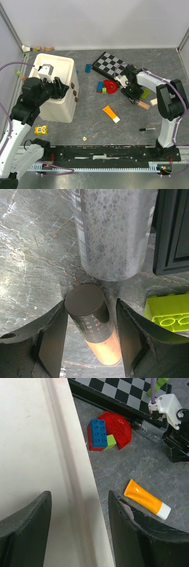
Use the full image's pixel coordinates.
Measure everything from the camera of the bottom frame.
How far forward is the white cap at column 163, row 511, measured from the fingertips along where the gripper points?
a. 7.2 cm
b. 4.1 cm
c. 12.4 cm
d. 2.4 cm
c
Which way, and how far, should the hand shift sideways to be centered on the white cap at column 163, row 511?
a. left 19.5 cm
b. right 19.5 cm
b
